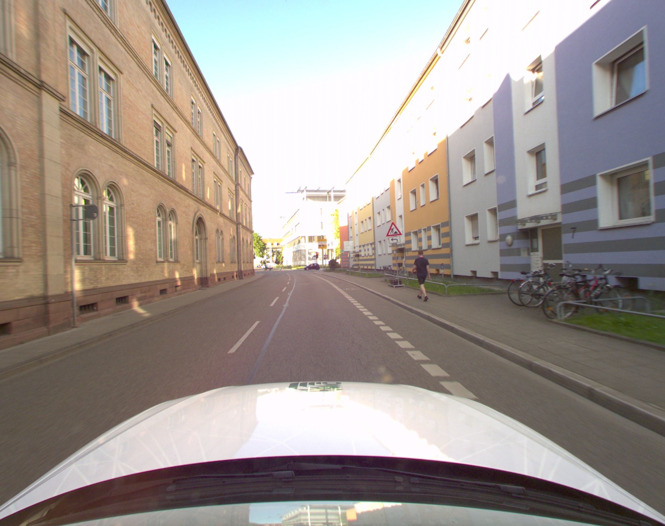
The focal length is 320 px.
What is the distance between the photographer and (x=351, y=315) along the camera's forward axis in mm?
9083

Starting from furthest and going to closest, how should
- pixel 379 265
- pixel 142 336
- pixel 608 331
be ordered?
pixel 379 265, pixel 142 336, pixel 608 331

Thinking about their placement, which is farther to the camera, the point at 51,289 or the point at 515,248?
the point at 515,248

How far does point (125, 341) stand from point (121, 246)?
5996 millimetres

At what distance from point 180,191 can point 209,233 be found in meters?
5.82

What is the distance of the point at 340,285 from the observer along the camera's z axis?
20.4 meters

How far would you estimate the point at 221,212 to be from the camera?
85.7 ft

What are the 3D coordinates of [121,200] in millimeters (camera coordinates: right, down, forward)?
(-7792, -2261, 11278)

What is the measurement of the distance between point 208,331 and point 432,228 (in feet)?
51.0

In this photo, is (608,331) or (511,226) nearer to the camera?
(608,331)

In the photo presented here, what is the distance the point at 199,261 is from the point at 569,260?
790 inches

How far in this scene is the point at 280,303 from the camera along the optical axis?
1163 cm

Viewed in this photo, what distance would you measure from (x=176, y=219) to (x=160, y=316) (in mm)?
8149

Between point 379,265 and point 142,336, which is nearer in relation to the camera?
point 142,336

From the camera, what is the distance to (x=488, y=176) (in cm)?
1350

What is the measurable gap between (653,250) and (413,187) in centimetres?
1574

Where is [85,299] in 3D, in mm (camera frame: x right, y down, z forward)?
(-7297, 1060, 8990)

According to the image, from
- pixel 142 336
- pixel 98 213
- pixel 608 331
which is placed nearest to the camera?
pixel 608 331

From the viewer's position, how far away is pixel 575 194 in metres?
9.17

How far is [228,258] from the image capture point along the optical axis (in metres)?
28.9

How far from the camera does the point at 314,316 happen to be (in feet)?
29.2

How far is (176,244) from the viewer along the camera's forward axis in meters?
16.7

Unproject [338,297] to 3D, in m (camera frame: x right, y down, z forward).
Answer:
(0.19, 1.43, 13.73)
